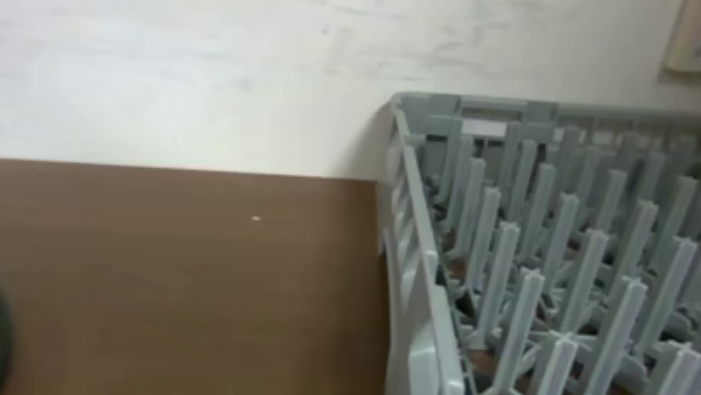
[request] distance from the surface at (324, 165) to the surface at (360, 320)?
[reply] 25.4 centimetres
[request] what is distance of the surface at (513, 320) to the camera
[reply] 30.3 centimetres
[request] Could you estimate how much farther the surface at (541, 41) is from the camera than the surface at (360, 320)?
[reply] 16.8 centimetres
